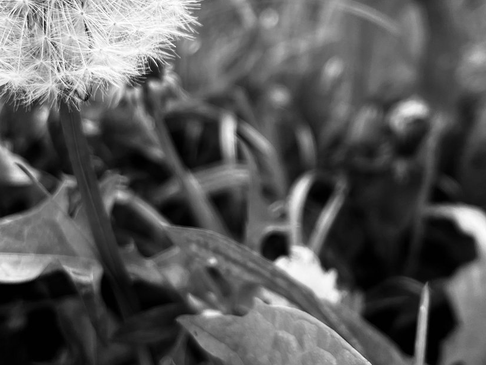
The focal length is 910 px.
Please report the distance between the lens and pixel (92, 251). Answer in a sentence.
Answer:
The estimated depth of pixel (92, 251) from the camera is 0.153m.
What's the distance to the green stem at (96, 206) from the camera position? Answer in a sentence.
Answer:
Measured from the camera, the green stem at (96, 206) is 0.142m away.
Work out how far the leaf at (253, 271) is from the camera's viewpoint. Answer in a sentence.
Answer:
Judging by eye, the leaf at (253, 271) is 0.143m from the camera.
